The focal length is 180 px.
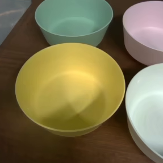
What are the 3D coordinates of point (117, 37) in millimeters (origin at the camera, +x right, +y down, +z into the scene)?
(62, -77, 320)

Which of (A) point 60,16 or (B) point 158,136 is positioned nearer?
(B) point 158,136

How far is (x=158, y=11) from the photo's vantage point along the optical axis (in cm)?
30.6

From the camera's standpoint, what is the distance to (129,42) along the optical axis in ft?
0.855

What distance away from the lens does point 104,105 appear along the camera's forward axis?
0.237 meters

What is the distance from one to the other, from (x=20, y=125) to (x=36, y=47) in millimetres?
136

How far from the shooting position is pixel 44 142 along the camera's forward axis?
0.213 m

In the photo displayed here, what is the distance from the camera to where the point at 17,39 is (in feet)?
1.037

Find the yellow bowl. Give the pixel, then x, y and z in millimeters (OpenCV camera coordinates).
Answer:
[70, 87], at (-16, 8, 255)

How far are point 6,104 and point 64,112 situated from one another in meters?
0.079

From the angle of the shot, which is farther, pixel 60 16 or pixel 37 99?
pixel 60 16

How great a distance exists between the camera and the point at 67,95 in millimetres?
249

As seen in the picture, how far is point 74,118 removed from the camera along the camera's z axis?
0.229 metres

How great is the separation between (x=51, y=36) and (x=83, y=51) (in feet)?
0.184

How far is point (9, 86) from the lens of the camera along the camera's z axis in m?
0.258

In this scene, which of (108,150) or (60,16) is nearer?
(108,150)

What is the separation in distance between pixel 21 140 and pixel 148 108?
0.523ft

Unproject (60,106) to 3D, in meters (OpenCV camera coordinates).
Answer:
(-0.027, 0.032, 0.239)
